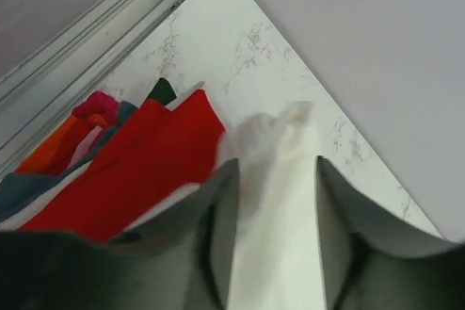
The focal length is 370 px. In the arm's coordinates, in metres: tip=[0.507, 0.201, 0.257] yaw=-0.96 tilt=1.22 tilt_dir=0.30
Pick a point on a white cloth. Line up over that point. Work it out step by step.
White cloth: at (27, 213)
Going straight down, the gripper lands at: (184, 178)
Gap right in the image ~ -0.072 m
Gap up in the image ~ -0.019 m
Image right, in the arm's axes = (cos(yaw), sin(yaw)) = (cos(-0.96), sin(-0.96)) = (0.574, -0.819)
Image up, in the arm's axes = (-sin(yaw), cos(yaw)) = (0.819, 0.574)
Move = gap right * image right + gap up * image up = -0.072 * (0.574, -0.819) + (-0.019) * (0.819, 0.574) = (-0.057, 0.048) m
Goal = tip + move = (0.507, 0.201) + (-0.057, 0.048) = (0.450, 0.249) m
Length of the move = sqrt((-0.057)**2 + 0.048**2) = 0.075 m
Lined up before the move (within 0.02 m)? 0.075 >= 0.02, so no
